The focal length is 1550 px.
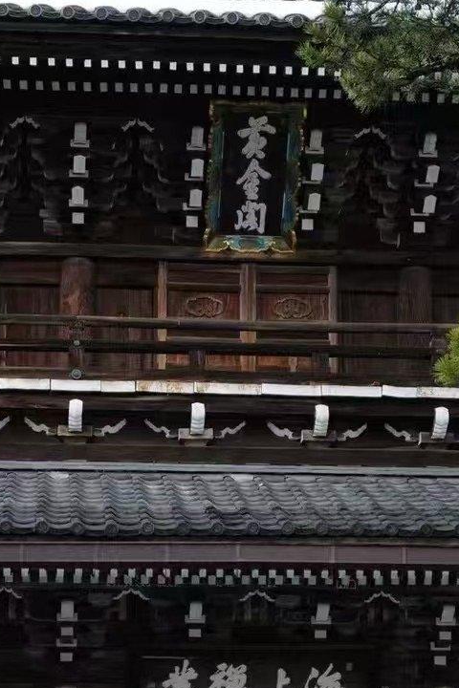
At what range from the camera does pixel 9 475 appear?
13.0 metres

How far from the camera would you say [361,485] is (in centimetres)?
1296

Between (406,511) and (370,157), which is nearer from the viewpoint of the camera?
(406,511)

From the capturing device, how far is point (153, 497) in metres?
12.3

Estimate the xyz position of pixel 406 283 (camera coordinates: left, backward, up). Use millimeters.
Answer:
(-1657, -14586, 561)

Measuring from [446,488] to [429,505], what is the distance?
775mm

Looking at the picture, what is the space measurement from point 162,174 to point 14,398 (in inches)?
101

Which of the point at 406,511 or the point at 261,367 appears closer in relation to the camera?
the point at 406,511

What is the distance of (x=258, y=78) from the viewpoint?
13.8m

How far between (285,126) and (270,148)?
243 mm

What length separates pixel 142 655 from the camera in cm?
1278

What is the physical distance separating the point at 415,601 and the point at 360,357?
2467mm

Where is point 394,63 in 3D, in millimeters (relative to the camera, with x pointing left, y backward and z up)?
(-1072, -10302, 1810)

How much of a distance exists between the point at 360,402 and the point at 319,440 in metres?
0.48

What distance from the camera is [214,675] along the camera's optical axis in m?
12.9

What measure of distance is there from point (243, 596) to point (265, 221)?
12.9 ft

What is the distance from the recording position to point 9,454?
13256 millimetres

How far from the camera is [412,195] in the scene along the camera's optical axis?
14.5 m

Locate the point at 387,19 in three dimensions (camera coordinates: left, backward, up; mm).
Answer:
(-1051, -10557, 2140)

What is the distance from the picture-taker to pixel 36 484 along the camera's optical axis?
41.5 feet
